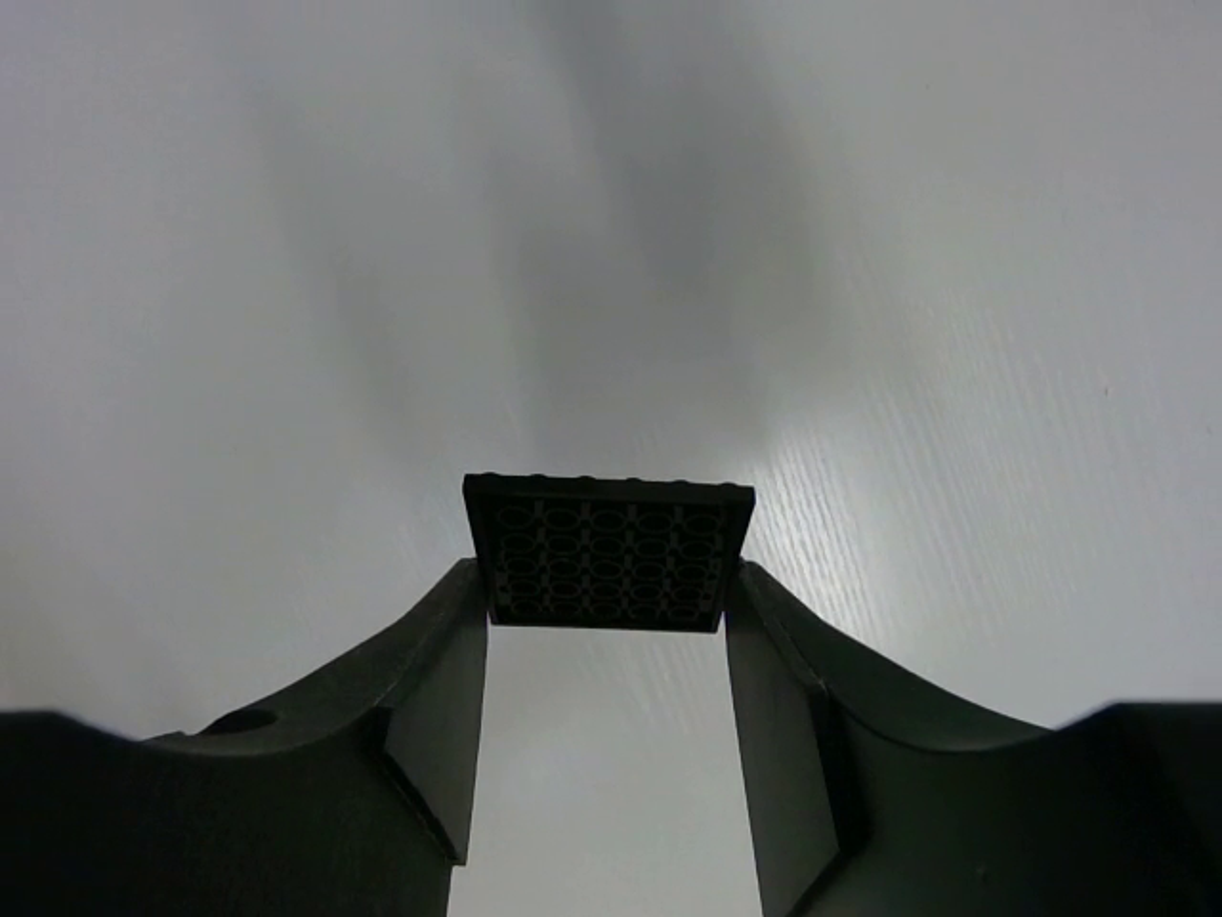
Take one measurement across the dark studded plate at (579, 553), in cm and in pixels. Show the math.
Actual span ≈ 4.7 cm
Edge pixels: (475, 548), (738, 559)
Span in pixels = sqrt((738 - 475)^2 + (559 - 548)^2) = 263 px
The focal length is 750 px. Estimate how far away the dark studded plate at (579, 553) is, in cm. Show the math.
Distance = focal length * actual span / span in pixels = 750 * 4.7 / 263 = 13.4 cm
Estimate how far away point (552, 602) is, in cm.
14.3
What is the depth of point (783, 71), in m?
0.25
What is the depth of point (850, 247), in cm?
26.0
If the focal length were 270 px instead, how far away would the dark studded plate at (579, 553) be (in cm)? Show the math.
Distance = focal length * actual span / span in pixels = 270 * 4.7 / 263 = 4.8 cm
